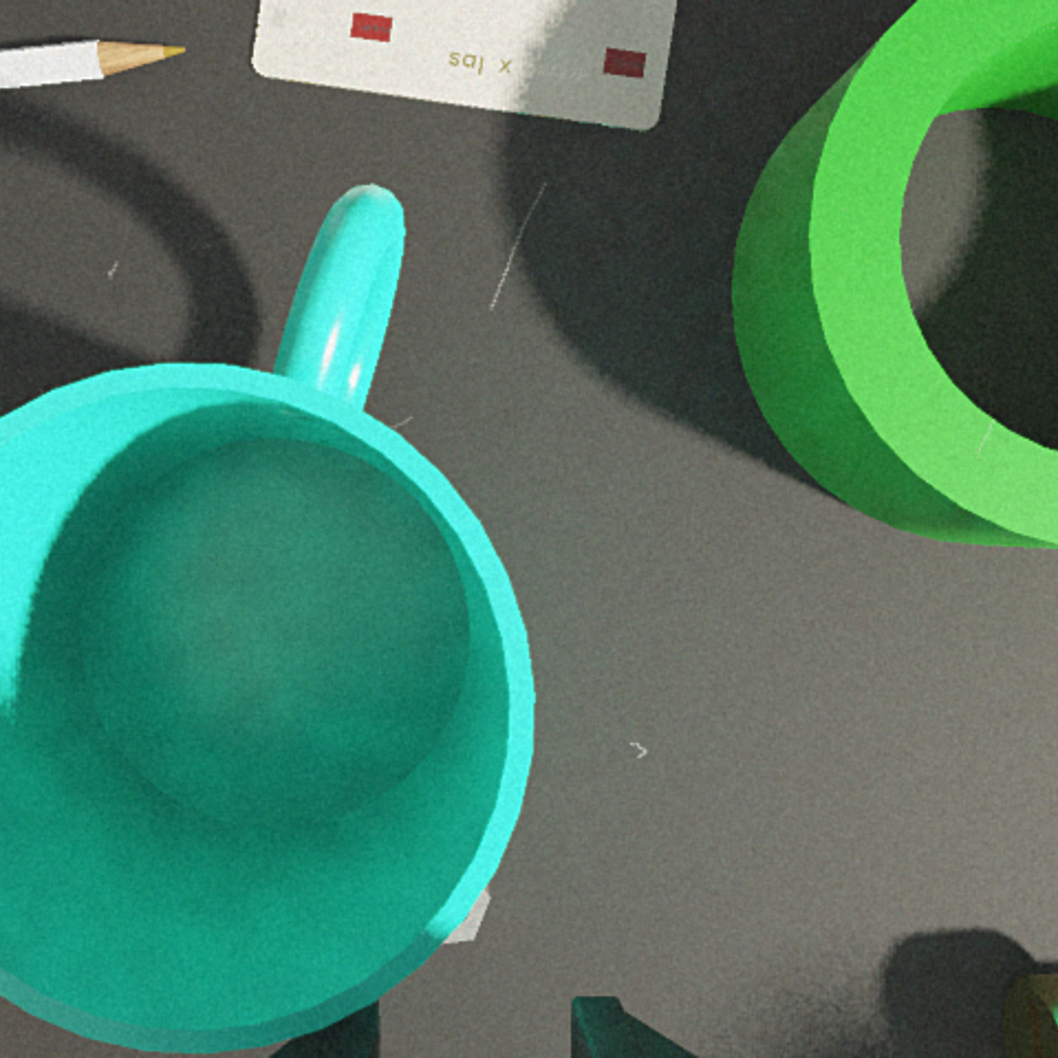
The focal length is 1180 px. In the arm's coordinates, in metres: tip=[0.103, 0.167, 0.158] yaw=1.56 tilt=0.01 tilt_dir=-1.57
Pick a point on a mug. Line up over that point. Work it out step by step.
Mug: pixel (197, 688)
Spot straight below the gripper: (451, 870)
Offset right in the image ≈ -0.053 m
Offset up in the image ≈ 0.038 m
Image right, in the arm's axes = (cos(yaw), sin(yaw)) = (cos(1.56), sin(1.56)) = (0.011, 1.000)
Image up, in the arm's axes = (-sin(yaw), cos(yaw)) = (-1.000, 0.011)
Move = offset right × image right + offset up × image up = -0.053 × (0.011, 1.000) + 0.038 × (-1.000, 0.011) = (-0.039, -0.053) m
Target = tip + move = (0.103, 0.167) + (-0.039, -0.053) = (0.064, 0.114) m
Distance to move = √((-0.039)² + (-0.053)²) = 0.066 m
Lined up to begin with (within 0.02 m)? 0.066 ≥ 0.02, so no
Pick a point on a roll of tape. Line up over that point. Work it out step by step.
Roll of tape: pixel (849, 298)
Spot straight below the gripper: (451, 870)
Offset right in the image ≈ 0.066 m
Offset up in the image ≈ 0.111 m
Image right, in the arm's axes = (cos(yaw), sin(yaw)) = (cos(1.56), sin(1.56)) = (0.011, 1.000)
Image up, in the arm's axes = (-sin(yaw), cos(yaw)) = (-1.000, 0.011)
Move = offset right × image right + offset up × image up = 0.066 × (0.011, 1.000) + 0.111 × (-1.000, 0.011) = (-0.110, 0.067) m
Target = tip + move = (0.103, 0.167) + (-0.110, 0.067) = (-0.007, 0.234) m
Distance to move = √((-0.110)² + 0.067²) = 0.129 m
Lined up to begin with (within 0.02 m)? 0.129 ≥ 0.02, so no
